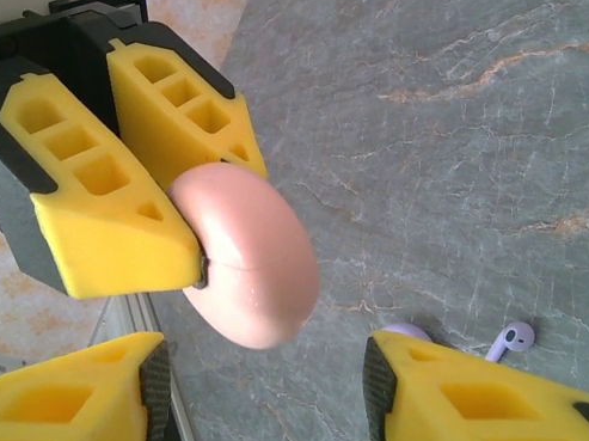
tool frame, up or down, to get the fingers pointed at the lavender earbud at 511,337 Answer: Down.
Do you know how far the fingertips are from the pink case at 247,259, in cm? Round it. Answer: Approx. 2 cm.
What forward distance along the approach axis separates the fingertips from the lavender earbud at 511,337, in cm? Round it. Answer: Approx. 11 cm.
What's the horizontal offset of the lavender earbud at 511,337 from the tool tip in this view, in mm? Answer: Right: 126 mm.
